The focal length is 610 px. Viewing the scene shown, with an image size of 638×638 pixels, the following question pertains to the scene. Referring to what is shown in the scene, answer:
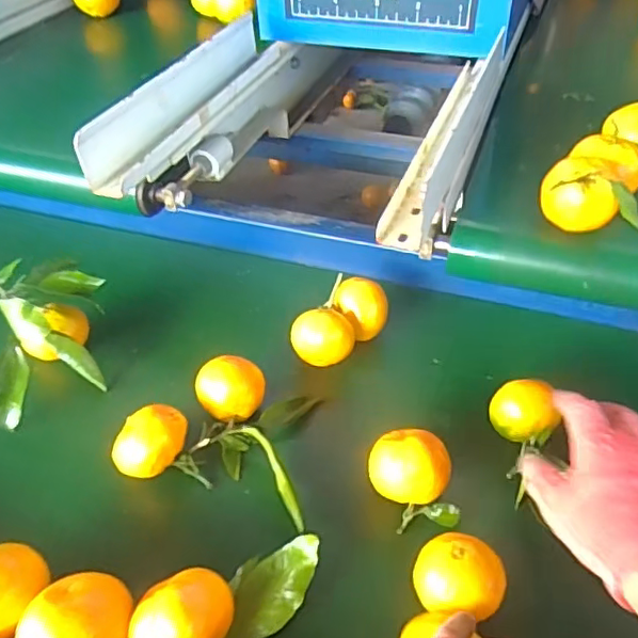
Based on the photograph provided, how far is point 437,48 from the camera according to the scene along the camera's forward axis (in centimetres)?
72.3

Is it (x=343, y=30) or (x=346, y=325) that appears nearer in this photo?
(x=346, y=325)

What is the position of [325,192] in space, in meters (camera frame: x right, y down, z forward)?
(0.018, -0.335, 1.623)

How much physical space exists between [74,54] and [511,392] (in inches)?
34.19

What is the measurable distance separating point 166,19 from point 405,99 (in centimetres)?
44.4

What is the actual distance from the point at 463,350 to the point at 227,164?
33.2 centimetres

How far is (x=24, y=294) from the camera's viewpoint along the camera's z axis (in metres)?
0.615

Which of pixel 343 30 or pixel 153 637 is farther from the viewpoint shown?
pixel 343 30

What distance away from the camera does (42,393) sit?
60.6cm

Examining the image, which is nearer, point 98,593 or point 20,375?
point 98,593

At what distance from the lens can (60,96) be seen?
1.012 m

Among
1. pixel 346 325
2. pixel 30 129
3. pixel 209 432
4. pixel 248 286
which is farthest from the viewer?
pixel 30 129

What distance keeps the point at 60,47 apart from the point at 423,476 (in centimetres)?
87.6

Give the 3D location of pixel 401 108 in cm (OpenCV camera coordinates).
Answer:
(14.5, -37.0, 107.5)

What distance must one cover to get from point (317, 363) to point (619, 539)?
0.317 m

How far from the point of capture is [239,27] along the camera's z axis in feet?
2.361

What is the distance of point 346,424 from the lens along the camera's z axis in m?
0.588

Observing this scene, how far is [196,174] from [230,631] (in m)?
0.444

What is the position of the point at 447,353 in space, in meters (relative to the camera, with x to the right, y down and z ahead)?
(0.135, 0.036, 0.641)

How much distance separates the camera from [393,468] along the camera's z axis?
487 millimetres

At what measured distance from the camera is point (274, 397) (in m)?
0.593

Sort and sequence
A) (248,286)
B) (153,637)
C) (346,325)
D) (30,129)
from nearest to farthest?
1. (153,637)
2. (346,325)
3. (248,286)
4. (30,129)

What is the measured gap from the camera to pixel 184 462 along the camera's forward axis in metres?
0.534
